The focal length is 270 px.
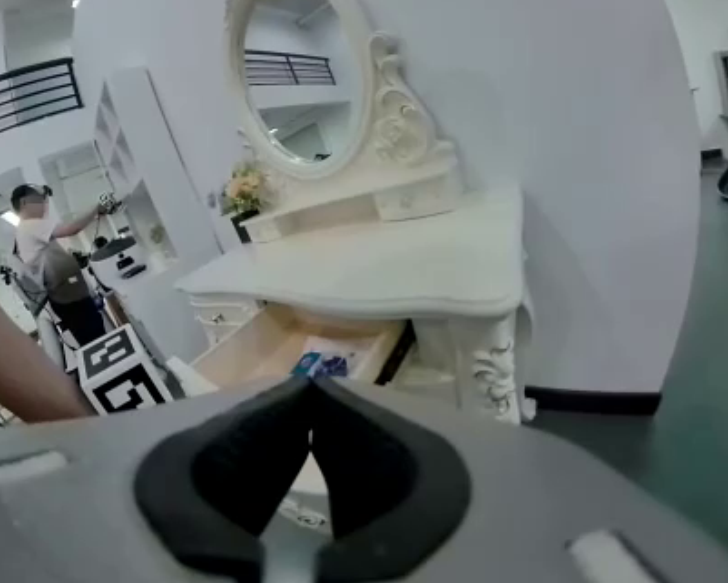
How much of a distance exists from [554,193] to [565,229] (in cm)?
9.2

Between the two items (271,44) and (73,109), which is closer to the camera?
(271,44)

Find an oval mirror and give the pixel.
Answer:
(302,73)

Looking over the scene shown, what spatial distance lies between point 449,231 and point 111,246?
2.941 metres

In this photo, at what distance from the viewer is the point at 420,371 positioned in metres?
0.437

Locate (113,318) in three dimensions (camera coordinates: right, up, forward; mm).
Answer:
(-2401, -376, 2031)

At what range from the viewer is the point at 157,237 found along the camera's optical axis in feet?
5.339

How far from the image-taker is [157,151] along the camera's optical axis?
3.598ft

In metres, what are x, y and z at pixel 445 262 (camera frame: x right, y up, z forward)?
(0.117, 0.039, 0.390)

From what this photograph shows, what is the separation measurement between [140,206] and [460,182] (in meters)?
2.064

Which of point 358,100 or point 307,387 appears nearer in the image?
point 307,387

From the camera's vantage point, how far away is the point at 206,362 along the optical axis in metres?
0.471

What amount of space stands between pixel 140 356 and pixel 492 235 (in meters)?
0.471

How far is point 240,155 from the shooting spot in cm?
94.2

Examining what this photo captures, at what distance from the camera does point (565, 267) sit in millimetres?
635

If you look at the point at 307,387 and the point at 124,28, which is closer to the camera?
the point at 307,387

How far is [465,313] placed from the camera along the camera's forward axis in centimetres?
30.4

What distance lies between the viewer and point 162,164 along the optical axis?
3.723ft
